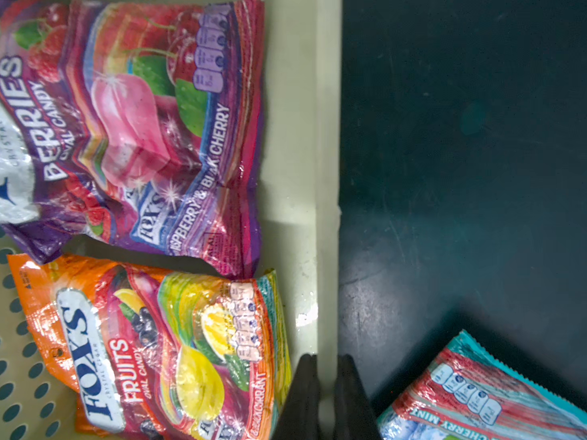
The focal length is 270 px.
- the basket at 4,409 depth: 162 mm
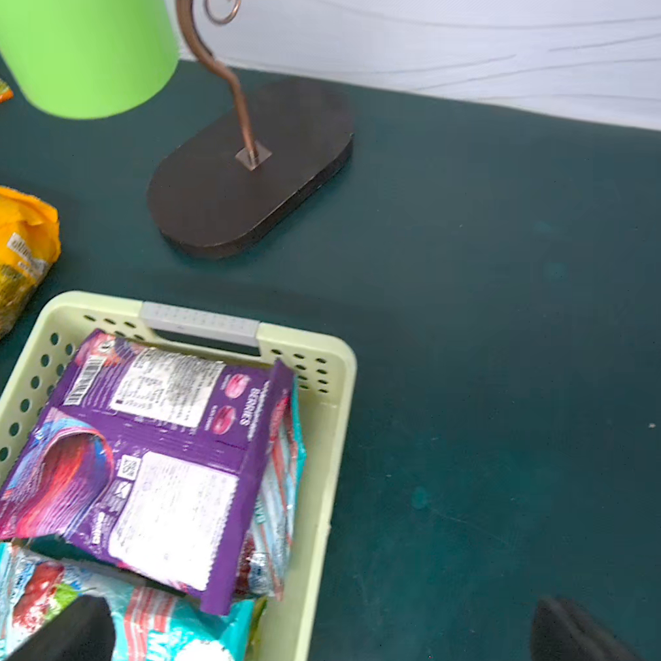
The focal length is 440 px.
- the purple candy bag at 136,473 depth: 264 mm
